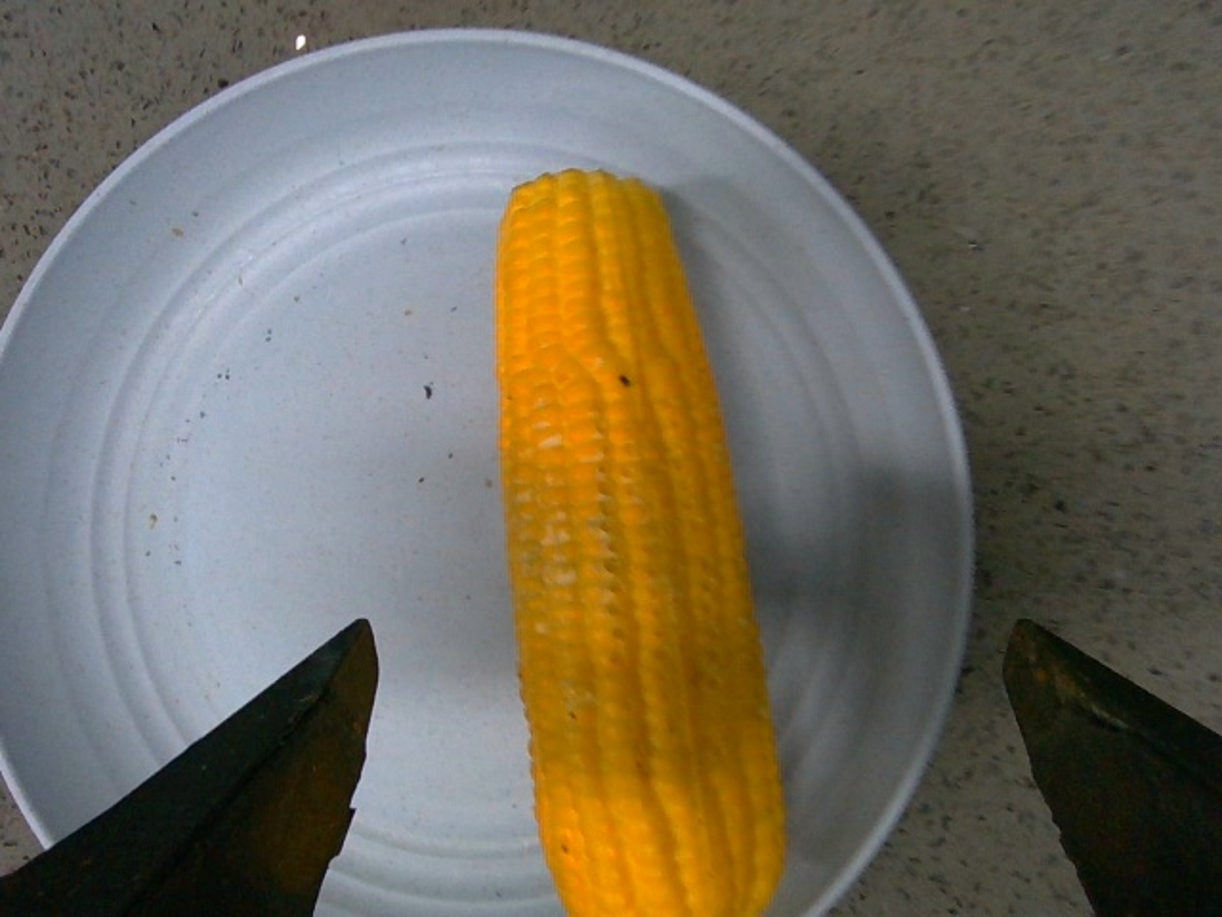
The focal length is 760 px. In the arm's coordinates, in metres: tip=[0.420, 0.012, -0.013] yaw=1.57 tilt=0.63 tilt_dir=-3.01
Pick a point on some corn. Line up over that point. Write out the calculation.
Corn: pixel (659, 810)
Going straight down, the gripper lands at: (673, 614)
Error right in the picture ≈ -0.003 m
Error up in the picture ≈ -0.034 m
Picture right, in the arm's axes = (cos(yaw), sin(yaw)) = (cos(1.57), sin(1.57)) = (0.001, 1.000)
Picture up, in the arm's axes = (-sin(yaw), cos(yaw)) = (-1.000, 0.001)
Move = error right × picture right + error up × picture up = -0.003 × (0.001, 1.000) + (-0.034) × (-1.000, 0.001) = (0.034, -0.003) m
Goal = tip + move = (0.420, 0.012) + (0.034, -0.003) = (0.454, 0.009) m
Length of the move = √(0.034² + (-0.003)²) = 0.034 m
Lined up before moving (within 0.02 m)? 0.034 ≥ 0.02, so no
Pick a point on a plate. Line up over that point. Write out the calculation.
Plate: pixel (249, 386)
Going straight down, the gripper lands at: (673, 614)
Error right in the picture ≈ -0.106 m
Error up in the picture ≈ 0.049 m
Picture right, in the arm's axes = (cos(yaw), sin(yaw)) = (cos(1.57), sin(1.57)) = (0.001, 1.000)
Picture up, in the arm's axes = (-sin(yaw), cos(yaw)) = (-1.000, 0.001)
Move = error right × picture right + error up × picture up = -0.106 × (0.001, 1.000) + 0.049 × (-1.000, 0.001) = (-0.049, -0.106) m
Goal = tip + move = (0.420, 0.012) + (-0.049, -0.106) = (0.371, -0.094) m
Length of the move = √((-0.049)² + (-0.106)²) = 0.117 m
Lined up before moving (within 0.02 m)? 0.117 ≥ 0.02, so no
